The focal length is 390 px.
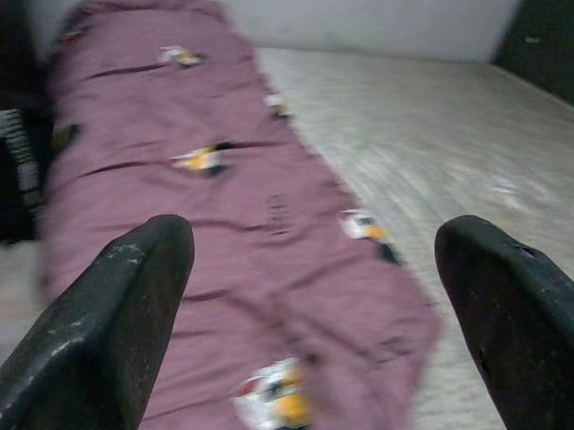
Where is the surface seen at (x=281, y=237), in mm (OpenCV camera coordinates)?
(-8, 35, 587)

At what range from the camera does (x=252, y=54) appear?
1175 mm

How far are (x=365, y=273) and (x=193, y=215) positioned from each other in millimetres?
273

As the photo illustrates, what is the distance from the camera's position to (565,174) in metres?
0.99

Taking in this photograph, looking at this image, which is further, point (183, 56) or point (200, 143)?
point (183, 56)

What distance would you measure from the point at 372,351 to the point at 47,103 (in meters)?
0.93

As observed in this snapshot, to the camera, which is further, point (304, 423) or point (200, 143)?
point (200, 143)

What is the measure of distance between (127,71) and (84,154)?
34.4 cm

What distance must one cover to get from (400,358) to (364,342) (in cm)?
4.1

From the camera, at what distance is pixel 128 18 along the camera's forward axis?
1072 millimetres

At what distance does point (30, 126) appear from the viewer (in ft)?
2.95

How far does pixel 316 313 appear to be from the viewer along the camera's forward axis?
0.46 m

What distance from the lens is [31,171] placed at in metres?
0.94

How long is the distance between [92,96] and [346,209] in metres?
0.60

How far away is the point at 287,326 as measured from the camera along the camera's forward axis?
1.502 ft

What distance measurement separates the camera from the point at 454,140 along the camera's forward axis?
1.03 m

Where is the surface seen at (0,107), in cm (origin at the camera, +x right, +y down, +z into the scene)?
(-65.0, -24.5, 88.5)

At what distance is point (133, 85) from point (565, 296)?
38.34 inches

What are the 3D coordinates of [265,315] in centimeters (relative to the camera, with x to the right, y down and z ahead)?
(-2.6, 12.3, 47.5)

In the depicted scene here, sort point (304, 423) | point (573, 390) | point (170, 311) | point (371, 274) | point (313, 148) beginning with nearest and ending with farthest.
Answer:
point (573, 390) < point (170, 311) < point (304, 423) < point (371, 274) < point (313, 148)

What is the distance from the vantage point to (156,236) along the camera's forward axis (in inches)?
3.26

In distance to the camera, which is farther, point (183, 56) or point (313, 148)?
point (183, 56)

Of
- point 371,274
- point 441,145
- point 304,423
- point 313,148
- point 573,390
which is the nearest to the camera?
point 573,390
